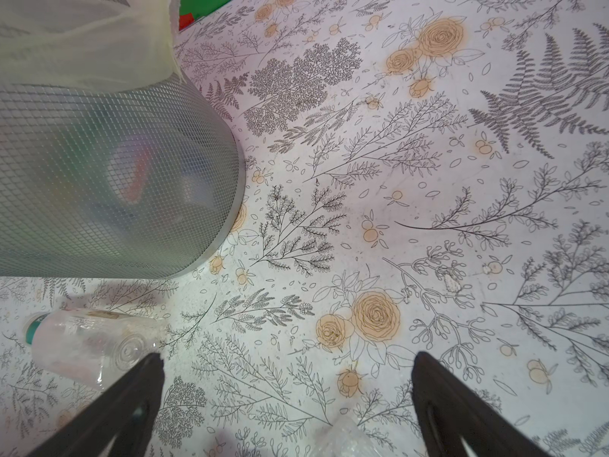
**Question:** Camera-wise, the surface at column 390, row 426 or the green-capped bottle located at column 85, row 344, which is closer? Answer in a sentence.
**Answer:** It's the surface at column 390, row 426.

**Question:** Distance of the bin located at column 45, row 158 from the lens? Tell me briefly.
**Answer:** 12.4cm.

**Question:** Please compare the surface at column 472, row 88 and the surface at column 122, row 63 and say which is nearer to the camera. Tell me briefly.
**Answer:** The surface at column 122, row 63.

